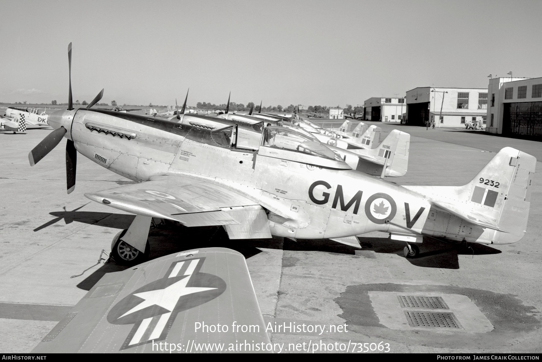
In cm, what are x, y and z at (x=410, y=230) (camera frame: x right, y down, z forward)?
(248, 88, 752)

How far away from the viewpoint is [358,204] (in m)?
7.56

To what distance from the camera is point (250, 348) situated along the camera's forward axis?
250 centimetres

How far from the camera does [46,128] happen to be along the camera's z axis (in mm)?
42906

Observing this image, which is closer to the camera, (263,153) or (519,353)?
(519,353)

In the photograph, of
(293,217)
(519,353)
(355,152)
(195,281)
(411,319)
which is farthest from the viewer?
(355,152)

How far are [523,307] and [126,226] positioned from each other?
7.81 meters

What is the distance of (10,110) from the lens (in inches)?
1483

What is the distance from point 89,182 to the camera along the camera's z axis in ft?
47.5

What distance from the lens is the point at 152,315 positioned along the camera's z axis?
2.93 metres

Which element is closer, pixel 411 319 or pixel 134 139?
pixel 411 319

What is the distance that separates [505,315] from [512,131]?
5469cm

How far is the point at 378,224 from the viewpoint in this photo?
7539mm

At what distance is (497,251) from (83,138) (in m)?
8.97

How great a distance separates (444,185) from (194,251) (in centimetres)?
1427

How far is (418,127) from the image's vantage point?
243 ft

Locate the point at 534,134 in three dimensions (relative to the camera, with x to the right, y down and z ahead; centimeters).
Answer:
(2980, -530, 4772)

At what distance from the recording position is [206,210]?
669cm

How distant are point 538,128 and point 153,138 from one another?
50.3 metres

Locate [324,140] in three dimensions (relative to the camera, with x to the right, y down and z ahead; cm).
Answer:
(229, -172, 1814)

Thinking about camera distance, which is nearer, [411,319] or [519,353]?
[519,353]

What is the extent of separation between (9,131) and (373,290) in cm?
4067

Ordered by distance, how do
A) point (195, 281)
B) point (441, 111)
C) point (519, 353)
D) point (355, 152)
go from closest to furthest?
point (195, 281) → point (519, 353) → point (355, 152) → point (441, 111)
